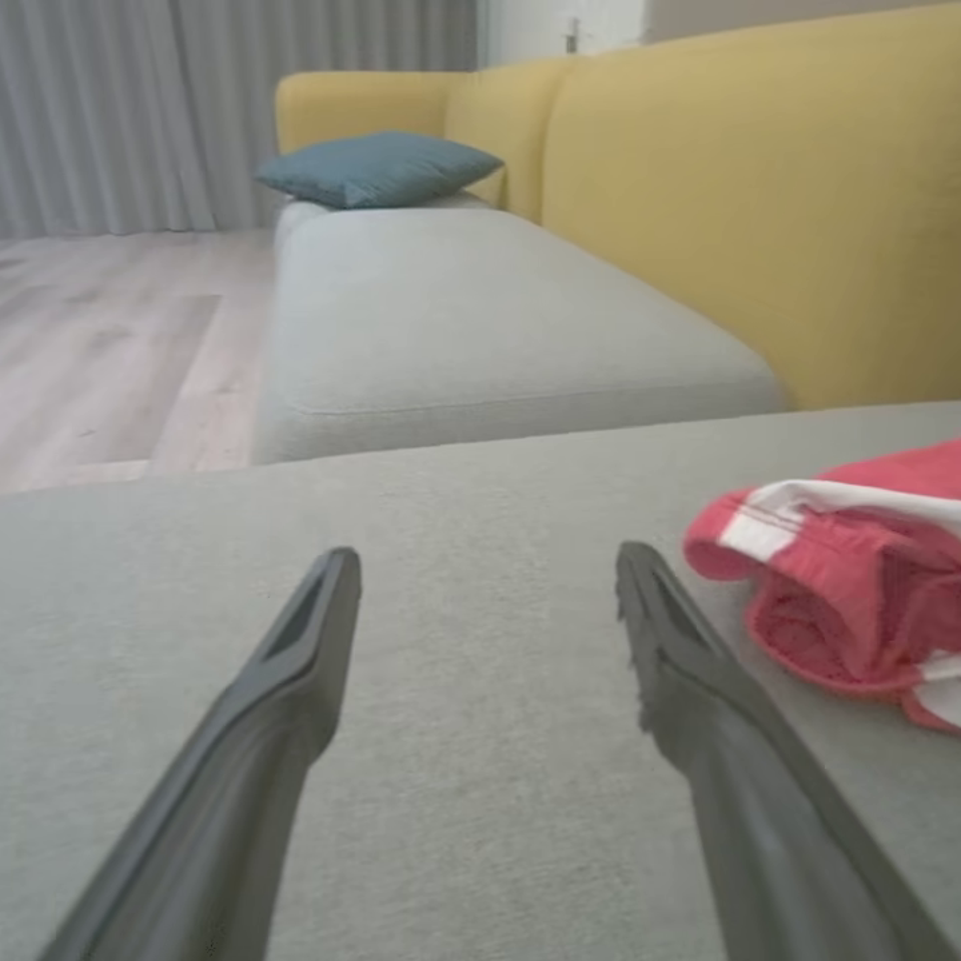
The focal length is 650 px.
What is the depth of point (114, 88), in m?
2.96
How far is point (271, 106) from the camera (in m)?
3.16
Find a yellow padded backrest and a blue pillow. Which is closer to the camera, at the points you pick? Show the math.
Yellow padded backrest: pixel (872, 178), depth ≈ 61.2 cm
Blue pillow: pixel (391, 168), depth ≈ 154.7 cm
Comparison: 61.2 < 154.7
Closer: yellow padded backrest
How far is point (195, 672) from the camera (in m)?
0.27
